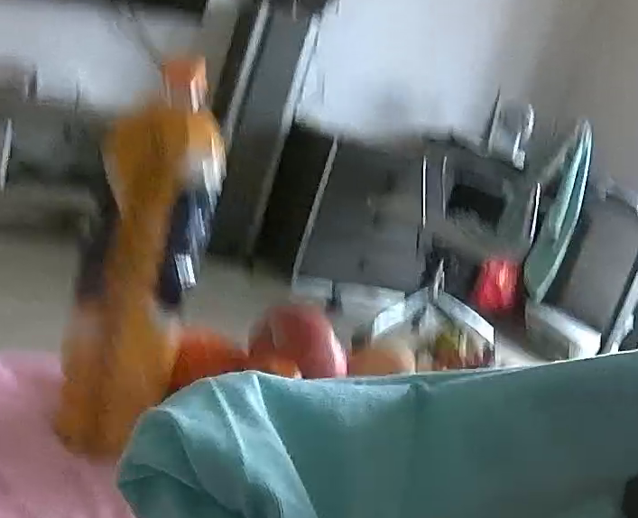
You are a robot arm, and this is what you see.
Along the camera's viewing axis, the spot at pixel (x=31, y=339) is 1.50 m out.
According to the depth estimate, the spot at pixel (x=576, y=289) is 3.01 m from the camera.
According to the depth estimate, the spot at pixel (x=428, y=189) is 2.47 m from the camera.
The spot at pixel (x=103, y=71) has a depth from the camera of 2.29 m.
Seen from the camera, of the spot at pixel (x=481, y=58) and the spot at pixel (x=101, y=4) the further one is the spot at pixel (x=481, y=58).
